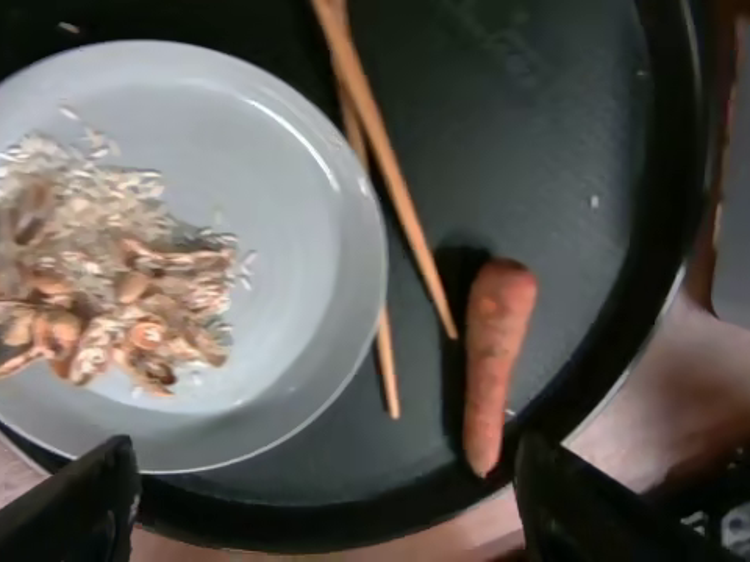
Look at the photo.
Query: aligned with the pale grey-green round plate at pixel (210, 124) within 4 cm? Reply YES or NO.
Result: NO.
Query: aligned with the big round black tray at pixel (542, 94) within 5 cm? Reply YES or NO.
Result: NO.
Query: Robot, how far forward along the gripper's pointing direction is the big round black tray at pixel (542, 94) from your fingertips (centimetres)? Tell me briefly.
Result: 18.6 cm in the pointing direction.
